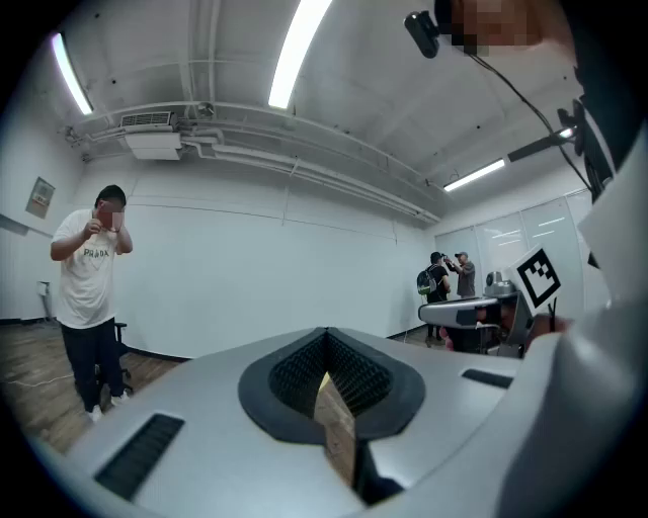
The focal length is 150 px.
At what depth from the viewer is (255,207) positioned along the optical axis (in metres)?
2.148

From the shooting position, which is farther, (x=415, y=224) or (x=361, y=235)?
(x=415, y=224)

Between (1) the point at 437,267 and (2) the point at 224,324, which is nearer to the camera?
(2) the point at 224,324

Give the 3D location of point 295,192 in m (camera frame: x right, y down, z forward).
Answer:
(-0.507, -1.077, 2.461)

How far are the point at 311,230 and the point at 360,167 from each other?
1953 mm

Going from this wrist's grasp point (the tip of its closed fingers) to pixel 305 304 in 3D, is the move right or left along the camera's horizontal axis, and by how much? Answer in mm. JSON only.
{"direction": "left", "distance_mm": 304}

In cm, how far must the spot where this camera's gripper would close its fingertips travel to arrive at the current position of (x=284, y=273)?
215.5

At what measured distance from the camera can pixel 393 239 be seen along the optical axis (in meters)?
3.284

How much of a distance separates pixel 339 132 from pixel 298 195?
1.196 meters

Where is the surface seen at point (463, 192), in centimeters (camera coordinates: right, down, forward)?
(359.3, -165.3, 301.5)

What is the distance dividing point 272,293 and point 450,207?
184.52 inches

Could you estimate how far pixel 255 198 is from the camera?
7.113 ft

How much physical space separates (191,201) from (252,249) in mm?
1193

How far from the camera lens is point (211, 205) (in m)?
1.873

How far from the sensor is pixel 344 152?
2.248m

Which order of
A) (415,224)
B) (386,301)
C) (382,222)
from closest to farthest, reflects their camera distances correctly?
(386,301)
(382,222)
(415,224)

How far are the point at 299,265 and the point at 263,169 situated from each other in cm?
174.2

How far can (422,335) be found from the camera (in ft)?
8.973

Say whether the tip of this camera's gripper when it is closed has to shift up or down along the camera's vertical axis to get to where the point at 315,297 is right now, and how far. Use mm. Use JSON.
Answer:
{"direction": "down", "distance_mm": 593}

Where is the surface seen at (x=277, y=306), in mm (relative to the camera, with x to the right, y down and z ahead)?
(-665, 708, 2055)

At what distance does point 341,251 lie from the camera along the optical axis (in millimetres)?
2638

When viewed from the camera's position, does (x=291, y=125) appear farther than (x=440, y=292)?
No

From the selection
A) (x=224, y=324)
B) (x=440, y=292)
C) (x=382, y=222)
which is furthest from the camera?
(x=382, y=222)

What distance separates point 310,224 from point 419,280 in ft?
7.362

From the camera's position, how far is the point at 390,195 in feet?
8.675

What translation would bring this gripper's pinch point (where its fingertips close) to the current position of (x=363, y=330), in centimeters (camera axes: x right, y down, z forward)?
(69.9, 130.1, 247.0)

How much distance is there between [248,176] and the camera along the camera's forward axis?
2.169m
